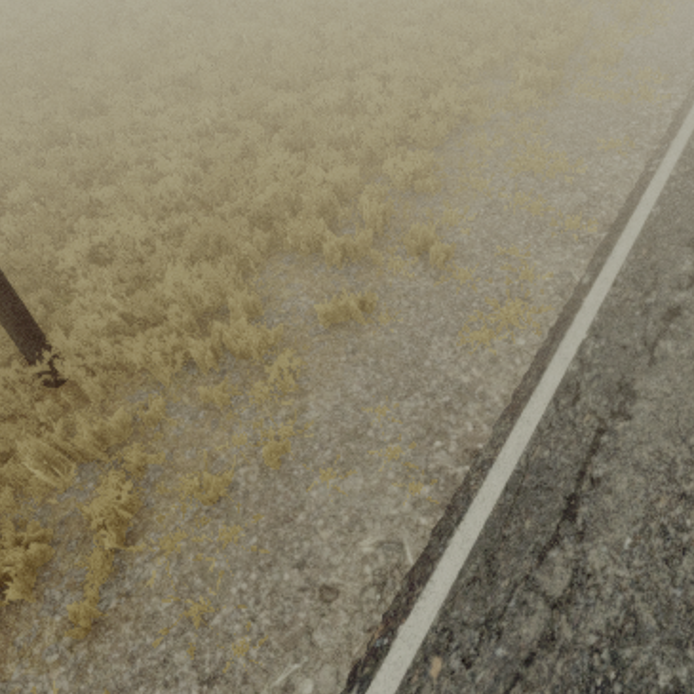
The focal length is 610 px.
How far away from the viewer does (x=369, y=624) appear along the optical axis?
494cm

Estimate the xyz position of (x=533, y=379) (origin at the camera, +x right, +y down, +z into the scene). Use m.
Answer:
(1.83, 0.27, 6.07)

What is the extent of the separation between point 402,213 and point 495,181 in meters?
1.47

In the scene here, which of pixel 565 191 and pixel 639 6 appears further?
pixel 639 6

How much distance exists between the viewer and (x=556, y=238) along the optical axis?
747 centimetres

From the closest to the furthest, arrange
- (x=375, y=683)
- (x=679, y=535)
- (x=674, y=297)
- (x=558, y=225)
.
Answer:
1. (x=375, y=683)
2. (x=679, y=535)
3. (x=674, y=297)
4. (x=558, y=225)

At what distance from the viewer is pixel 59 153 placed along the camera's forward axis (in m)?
9.23

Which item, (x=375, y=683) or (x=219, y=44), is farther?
(x=219, y=44)

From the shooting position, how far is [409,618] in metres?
4.84

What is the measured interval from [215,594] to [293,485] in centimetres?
106

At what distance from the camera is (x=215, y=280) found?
7.24 meters

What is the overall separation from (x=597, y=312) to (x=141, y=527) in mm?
4935

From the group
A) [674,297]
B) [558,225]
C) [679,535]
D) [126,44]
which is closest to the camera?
[679,535]

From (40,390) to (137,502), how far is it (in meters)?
2.07

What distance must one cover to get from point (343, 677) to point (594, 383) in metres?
3.32

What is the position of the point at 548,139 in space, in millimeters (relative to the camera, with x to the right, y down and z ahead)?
(3066, -3179, 8867)

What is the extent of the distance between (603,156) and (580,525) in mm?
5642

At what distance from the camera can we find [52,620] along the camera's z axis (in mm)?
5246

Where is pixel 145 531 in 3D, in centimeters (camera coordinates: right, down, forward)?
(-177, 156, 563)

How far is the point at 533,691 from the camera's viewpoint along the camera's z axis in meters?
4.43

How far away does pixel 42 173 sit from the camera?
29.1 ft

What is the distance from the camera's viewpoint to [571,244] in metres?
7.36

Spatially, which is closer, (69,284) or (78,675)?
(78,675)
